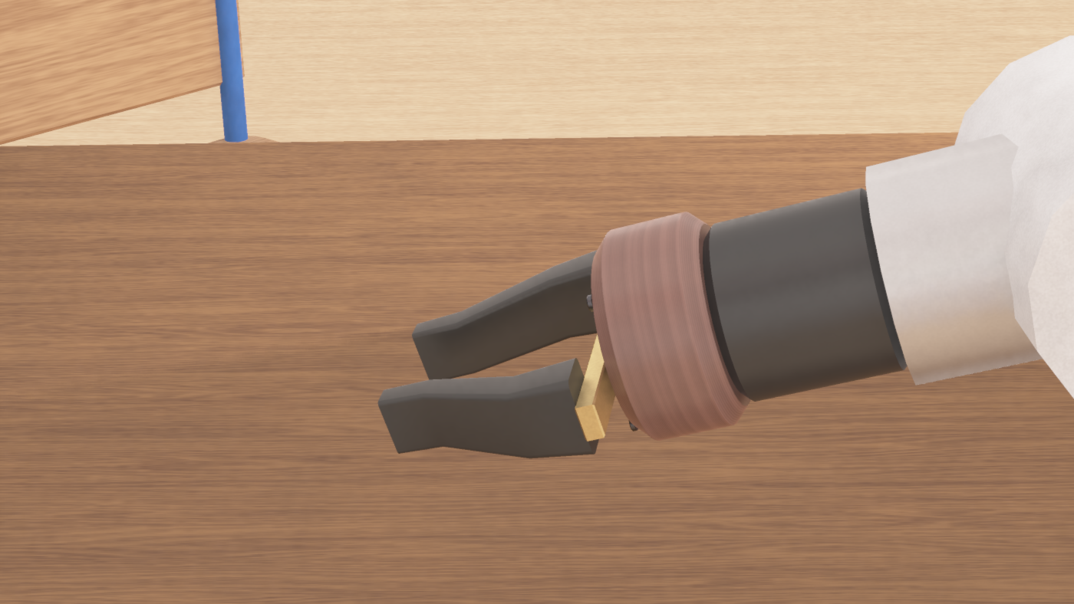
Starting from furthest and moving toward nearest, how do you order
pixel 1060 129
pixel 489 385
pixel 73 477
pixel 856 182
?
pixel 856 182, pixel 73 477, pixel 489 385, pixel 1060 129

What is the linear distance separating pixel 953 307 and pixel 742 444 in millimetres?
426

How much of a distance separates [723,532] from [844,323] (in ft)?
1.115

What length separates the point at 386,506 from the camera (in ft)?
2.801

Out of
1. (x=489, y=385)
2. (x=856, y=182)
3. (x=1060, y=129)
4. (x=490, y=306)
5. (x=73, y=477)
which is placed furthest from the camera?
(x=856, y=182)

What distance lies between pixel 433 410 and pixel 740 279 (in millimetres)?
101

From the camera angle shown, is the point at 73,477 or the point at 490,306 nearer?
the point at 490,306

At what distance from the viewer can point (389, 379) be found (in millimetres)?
990

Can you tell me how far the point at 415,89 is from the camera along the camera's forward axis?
13.217 feet

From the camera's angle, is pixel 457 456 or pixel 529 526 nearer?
pixel 529 526

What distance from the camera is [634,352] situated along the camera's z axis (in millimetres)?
510

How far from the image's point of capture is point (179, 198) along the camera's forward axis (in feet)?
4.228

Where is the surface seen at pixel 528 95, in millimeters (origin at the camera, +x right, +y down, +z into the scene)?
(-18, -466, 3962)

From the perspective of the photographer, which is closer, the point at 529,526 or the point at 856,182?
the point at 529,526

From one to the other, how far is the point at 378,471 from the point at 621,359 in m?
0.396

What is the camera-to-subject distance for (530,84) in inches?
159.29

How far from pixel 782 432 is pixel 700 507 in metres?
0.092

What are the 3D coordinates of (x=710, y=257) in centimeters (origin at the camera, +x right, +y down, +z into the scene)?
(5.1, -1.3, 51.4)

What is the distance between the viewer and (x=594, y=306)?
52.0 cm

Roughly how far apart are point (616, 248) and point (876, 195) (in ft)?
0.256

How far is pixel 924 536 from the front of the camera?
0.817 m

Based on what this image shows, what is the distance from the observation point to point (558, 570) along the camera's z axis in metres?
0.795

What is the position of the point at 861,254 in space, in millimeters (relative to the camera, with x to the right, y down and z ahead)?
(92, -13, 497)
